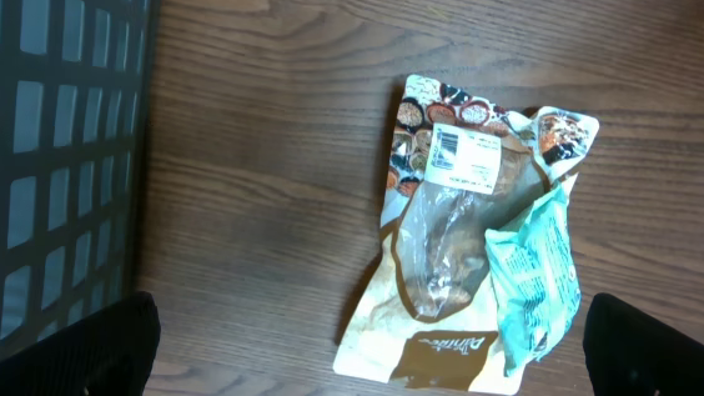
tcp to the white barcode label located at (462, 166) along the approach axis, how far
[centimeters] Use a full sentence.
Measured along the approach axis, the fingertips are short of the white barcode label located at (462, 166) by 17.8 cm.

how much to nudge the hand left or right for the white barcode label located at (462, 166)
[centimeters] Use a full sentence.
I need to move sideways to line up with the white barcode label located at (462, 166), and the move is 6.5 cm right.

